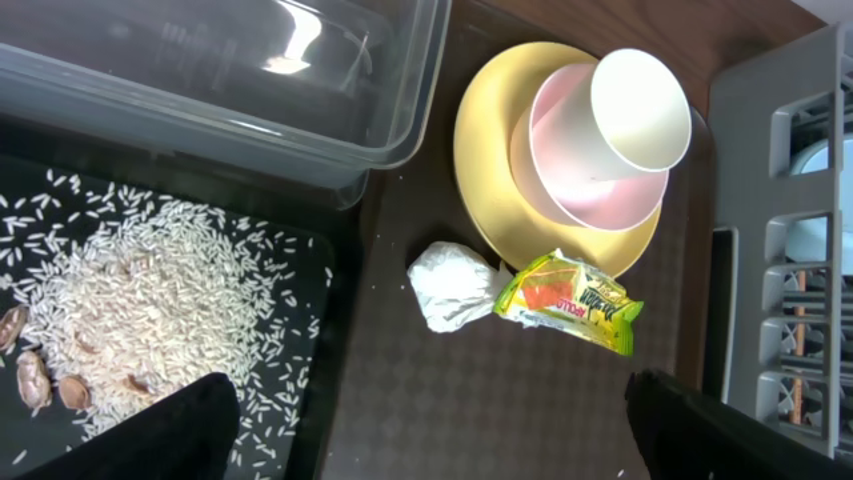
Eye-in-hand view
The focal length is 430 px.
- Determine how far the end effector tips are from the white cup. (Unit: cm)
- That's about 25.0 cm.
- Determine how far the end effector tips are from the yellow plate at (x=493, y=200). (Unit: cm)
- That's about 23.0 cm.
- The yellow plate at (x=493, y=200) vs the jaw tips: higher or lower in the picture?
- The yellow plate at (x=493, y=200) is higher in the picture.
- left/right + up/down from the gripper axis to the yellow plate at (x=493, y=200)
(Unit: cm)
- Move 4.6 cm to the right and 3.9 cm down.
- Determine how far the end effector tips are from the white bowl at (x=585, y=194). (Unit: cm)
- That's about 25.7 cm.
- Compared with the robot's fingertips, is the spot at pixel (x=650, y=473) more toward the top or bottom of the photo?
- The spot at pixel (x=650, y=473) is nearer the bottom of the photo than the robot's fingertips.
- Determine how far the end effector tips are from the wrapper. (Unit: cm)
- That's about 22.2 cm.
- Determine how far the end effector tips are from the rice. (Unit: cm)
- That's about 20.1 cm.
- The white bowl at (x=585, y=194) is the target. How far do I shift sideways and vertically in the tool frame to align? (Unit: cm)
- The sideways and vertical offset from the gripper's axis to the white bowl at (x=585, y=194) is 11.4 cm to the right and 3.6 cm down.
